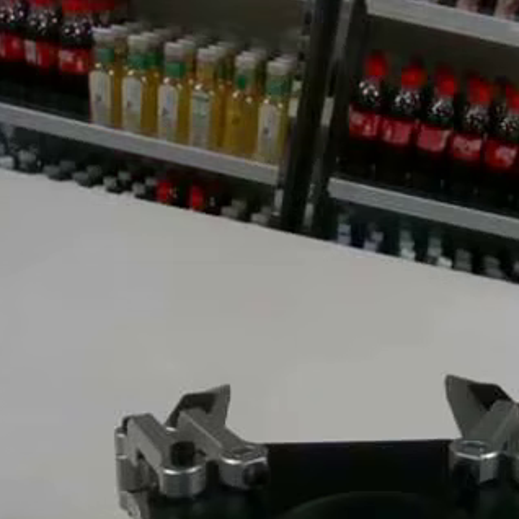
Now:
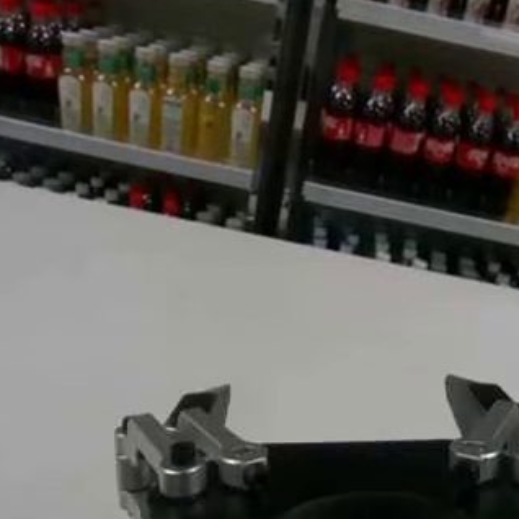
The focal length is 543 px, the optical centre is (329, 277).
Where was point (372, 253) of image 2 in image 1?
[396, 251]
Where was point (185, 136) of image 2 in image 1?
[212, 131]
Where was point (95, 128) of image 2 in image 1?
[124, 122]
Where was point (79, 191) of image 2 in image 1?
[107, 185]
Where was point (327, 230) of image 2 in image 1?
[351, 227]
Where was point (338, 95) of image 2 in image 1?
[365, 91]
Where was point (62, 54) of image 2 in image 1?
[93, 50]
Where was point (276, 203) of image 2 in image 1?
[302, 199]
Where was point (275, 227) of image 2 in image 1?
[299, 223]
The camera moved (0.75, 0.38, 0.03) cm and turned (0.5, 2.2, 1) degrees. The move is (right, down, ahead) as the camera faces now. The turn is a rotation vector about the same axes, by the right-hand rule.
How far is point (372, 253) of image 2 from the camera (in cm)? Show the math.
Same point in image 1: (396, 251)
Lens distortion: small
Corrected for the turn = (396, 251) rotated by (-0.5, -2.2, -1) degrees = (374, 255)
Shift in x = 374 - 372 = 2 px, too small to triangulate
Depth ~ 125.3 cm
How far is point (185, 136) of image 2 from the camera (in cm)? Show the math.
Same point in image 1: (212, 131)
Lens distortion: small
Corrected for the turn = (212, 131) rotated by (-0.5, -2.2, -1) degrees = (188, 137)
Shift in x = 188 - 185 = 3 px, too small to triangulate
Depth ~ 112.9 cm
